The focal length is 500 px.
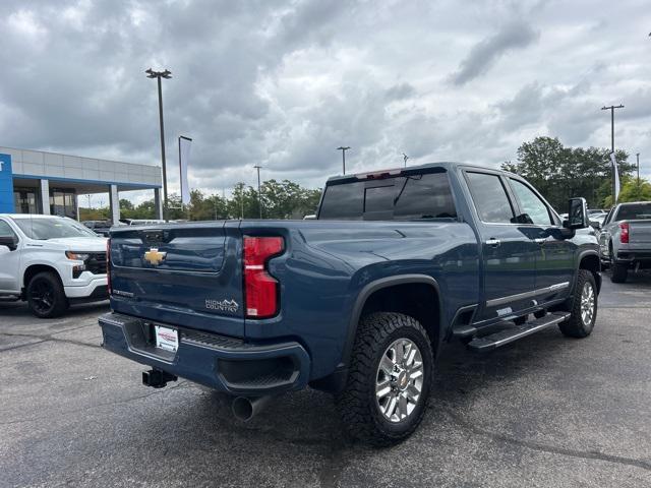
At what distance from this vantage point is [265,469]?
2955 millimetres

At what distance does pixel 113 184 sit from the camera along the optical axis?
1329 inches

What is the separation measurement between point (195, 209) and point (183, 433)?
3500 cm

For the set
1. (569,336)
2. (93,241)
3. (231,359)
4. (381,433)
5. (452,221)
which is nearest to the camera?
(231,359)

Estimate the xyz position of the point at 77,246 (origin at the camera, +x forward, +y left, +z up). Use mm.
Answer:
(7766, 3817, -39)

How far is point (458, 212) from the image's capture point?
4.02 metres

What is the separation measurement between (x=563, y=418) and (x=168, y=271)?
2.89m

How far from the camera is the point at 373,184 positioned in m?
4.68

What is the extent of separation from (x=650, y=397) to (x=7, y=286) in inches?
343

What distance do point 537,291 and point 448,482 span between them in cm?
257

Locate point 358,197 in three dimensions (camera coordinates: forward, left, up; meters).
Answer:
(4.77, -0.31, 0.44)

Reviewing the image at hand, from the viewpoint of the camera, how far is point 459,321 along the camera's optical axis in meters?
3.91

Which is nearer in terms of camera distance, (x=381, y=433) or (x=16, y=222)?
(x=381, y=433)

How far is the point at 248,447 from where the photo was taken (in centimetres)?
323

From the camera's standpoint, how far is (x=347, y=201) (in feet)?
16.0

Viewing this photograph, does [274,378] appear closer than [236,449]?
Yes

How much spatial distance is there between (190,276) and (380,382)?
1329 millimetres

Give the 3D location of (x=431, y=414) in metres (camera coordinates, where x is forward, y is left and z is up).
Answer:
(3.70, -0.78, -1.25)

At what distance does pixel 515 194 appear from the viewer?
192 inches

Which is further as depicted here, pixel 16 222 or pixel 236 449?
pixel 16 222

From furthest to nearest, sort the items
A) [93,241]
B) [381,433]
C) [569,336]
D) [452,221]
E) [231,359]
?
[93,241] > [569,336] > [452,221] > [381,433] > [231,359]

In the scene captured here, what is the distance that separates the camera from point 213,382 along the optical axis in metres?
2.65

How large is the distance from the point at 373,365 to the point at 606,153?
260 feet
